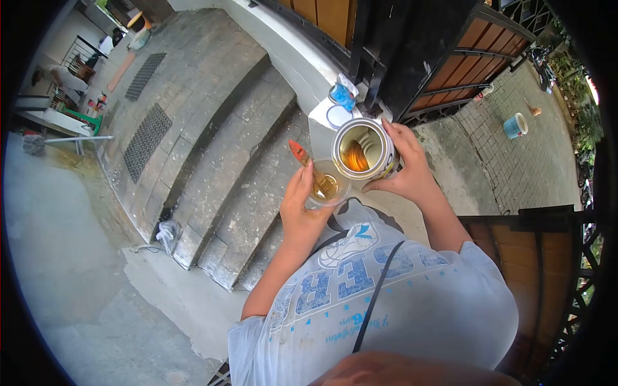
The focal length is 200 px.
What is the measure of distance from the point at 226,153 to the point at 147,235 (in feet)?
2.655

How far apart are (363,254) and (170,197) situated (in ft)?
3.975

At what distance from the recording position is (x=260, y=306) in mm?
355

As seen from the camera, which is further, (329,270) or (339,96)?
(339,96)

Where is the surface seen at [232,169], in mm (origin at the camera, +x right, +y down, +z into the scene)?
(-437, -108, 1104)

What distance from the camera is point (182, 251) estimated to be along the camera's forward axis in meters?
1.080

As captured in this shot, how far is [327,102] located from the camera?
62.6cm

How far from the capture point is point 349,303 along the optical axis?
201 millimetres

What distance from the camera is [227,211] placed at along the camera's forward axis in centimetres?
123.5

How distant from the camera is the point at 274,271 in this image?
0.363 meters

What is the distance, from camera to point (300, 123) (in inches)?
48.75

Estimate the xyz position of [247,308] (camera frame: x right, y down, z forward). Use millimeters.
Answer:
(-138, 279, 379)

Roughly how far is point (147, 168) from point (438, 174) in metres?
2.443

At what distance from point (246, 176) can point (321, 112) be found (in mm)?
781

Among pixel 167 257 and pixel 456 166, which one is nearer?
pixel 167 257

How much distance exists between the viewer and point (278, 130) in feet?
4.072

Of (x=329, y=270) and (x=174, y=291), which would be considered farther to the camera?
(x=174, y=291)

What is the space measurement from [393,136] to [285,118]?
3.447 feet

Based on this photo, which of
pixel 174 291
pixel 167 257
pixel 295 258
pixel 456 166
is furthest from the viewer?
pixel 456 166

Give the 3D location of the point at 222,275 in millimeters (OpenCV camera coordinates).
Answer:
(-589, 609, 1187)

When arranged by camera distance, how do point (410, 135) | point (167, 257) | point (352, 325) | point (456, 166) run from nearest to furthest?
point (352, 325), point (410, 135), point (167, 257), point (456, 166)

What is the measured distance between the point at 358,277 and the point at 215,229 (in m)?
1.191

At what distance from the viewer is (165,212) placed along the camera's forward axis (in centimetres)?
104.3
